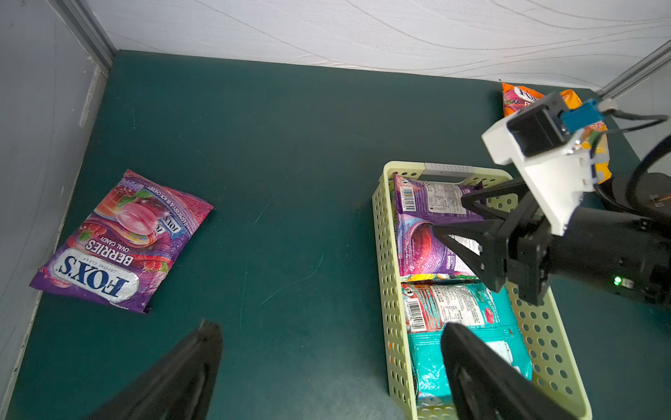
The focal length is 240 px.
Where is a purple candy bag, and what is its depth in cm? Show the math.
Location: (113, 263)
Edge pixels: (83, 221), (166, 275)
Size in the image = sqrt((166 - 83)**2 + (275 - 221)**2) = 99 px
Real size ~ 11.8 cm
Distance from the camera = focal length * real size / size in the image = 240 * 11.8 / 99 = 28.6 cm
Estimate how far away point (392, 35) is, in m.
0.459
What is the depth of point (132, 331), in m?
0.280
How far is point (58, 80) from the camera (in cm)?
35.4
